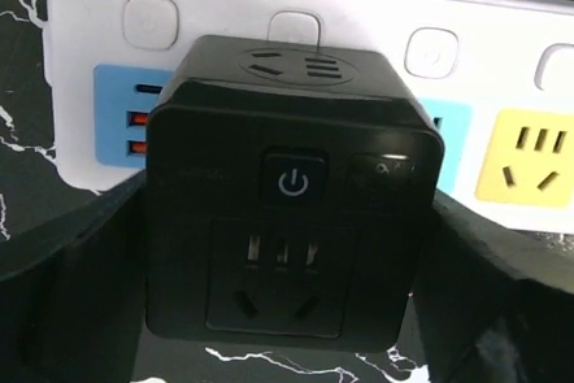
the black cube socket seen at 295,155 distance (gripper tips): 5.3 centimeters
